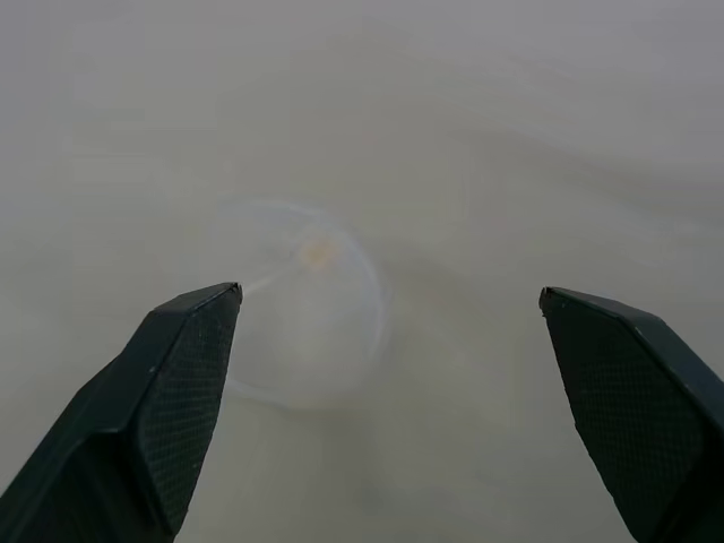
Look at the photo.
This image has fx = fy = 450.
Range to pixel (625, 334) in inches? Round it.
Pixel (625, 334) sits about 3 inches away.
What's the camera depth reading for pixel (602, 396) in inches? Round it.
3 inches or so.
Which sits closer to the camera, pixel (604, 390) or pixel (234, 304), in this frame?
Pixel (604, 390) is in front.
Let me check the distance from pixel (651, 492) to pixel (625, 334). Answer in inches. Round it.
The distance is about 1 inch.
